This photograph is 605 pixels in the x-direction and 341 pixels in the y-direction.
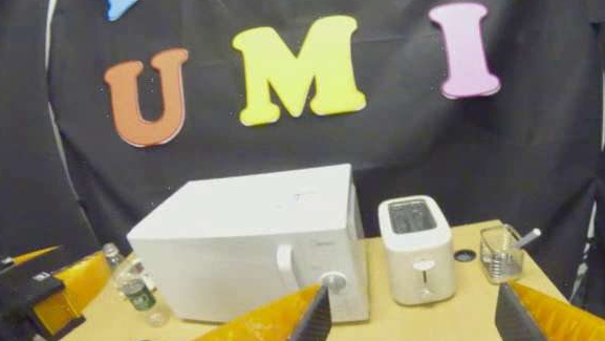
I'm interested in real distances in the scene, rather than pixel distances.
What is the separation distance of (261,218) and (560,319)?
0.505 m

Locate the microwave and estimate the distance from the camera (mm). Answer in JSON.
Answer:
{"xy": [239, 247], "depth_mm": 528}

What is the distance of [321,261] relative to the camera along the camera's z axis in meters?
0.504

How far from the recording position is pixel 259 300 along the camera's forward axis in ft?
1.871

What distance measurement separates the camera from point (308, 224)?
51.0 cm

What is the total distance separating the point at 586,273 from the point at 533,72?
2.980ft

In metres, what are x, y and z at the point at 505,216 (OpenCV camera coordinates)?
(0.623, 0.173, 0.883)

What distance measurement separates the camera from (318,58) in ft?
2.839

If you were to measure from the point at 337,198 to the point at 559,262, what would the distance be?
97.3cm

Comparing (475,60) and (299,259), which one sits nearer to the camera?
(299,259)

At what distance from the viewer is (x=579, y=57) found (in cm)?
66.6

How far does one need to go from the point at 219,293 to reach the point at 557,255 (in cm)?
110.7

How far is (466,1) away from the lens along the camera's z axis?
72.3 cm

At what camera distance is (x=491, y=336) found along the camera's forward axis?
0.438 meters

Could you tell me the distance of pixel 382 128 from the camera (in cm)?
88.0

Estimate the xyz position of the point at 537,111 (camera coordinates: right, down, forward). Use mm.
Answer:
(672, -198, 774)

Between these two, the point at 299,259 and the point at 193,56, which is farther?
the point at 193,56

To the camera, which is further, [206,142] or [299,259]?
[206,142]
